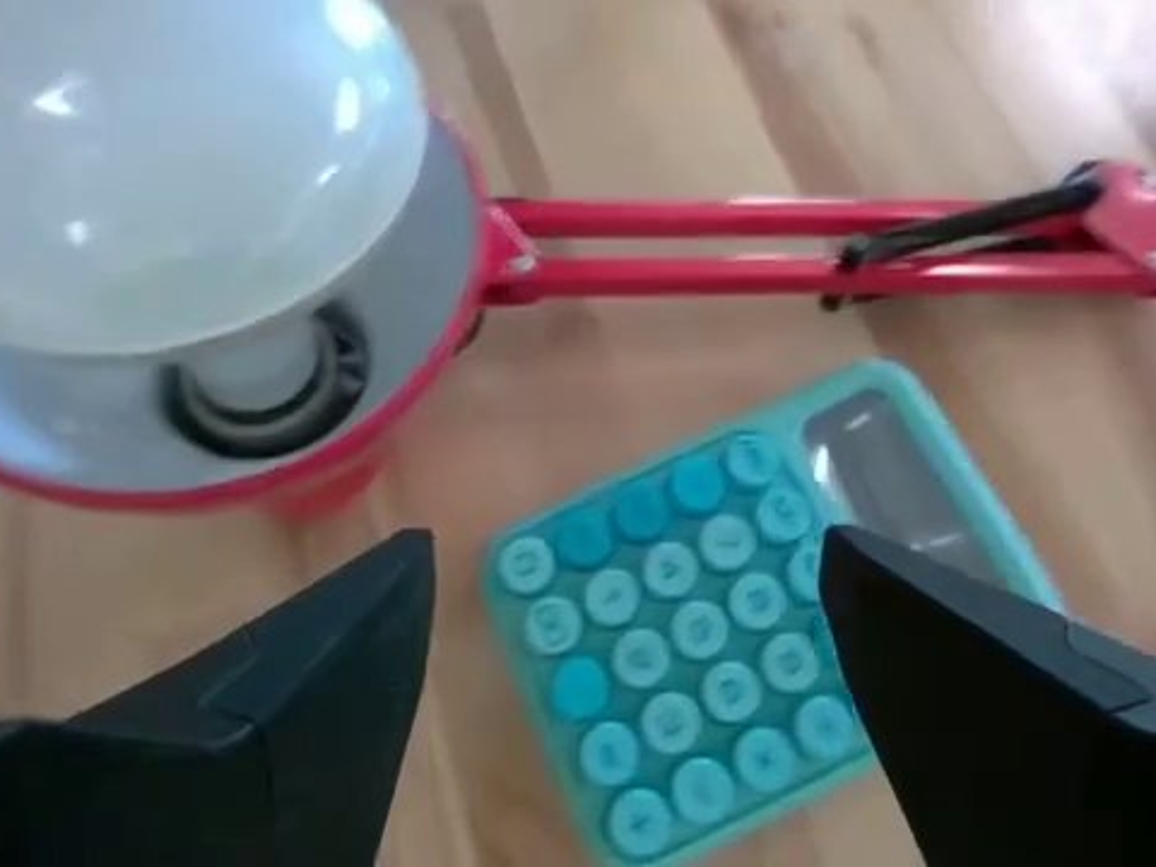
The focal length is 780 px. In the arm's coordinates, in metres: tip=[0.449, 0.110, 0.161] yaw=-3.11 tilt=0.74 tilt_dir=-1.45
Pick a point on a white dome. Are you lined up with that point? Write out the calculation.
White dome: pixel (114, 169)
Where the gripper would land if lowered straight down: (650, 661)
Gap right in the picture ~ -0.082 m
Gap up in the picture ~ 0.061 m
Picture right, in the arm's axes = (cos(yaw), sin(yaw)) = (cos(-3.11), sin(-3.11)) = (-1.000, -0.032)
Picture up, in the arm's axes = (-sin(yaw), cos(yaw)) = (0.032, -1.000)
Move = gap right * picture right + gap up * picture up = -0.082 * (-1.000, -0.032) + 0.061 * (0.032, -1.000) = (0.084, -0.058) m
New position = tip + move = (0.449, 0.110) + (0.084, -0.058) = (0.533, 0.052) m
Distance to move = sqrt(0.084**2 + (-0.058)**2) = 0.102 m
Lined up (within 0.02 m)? 0.102 >= 0.02, so no
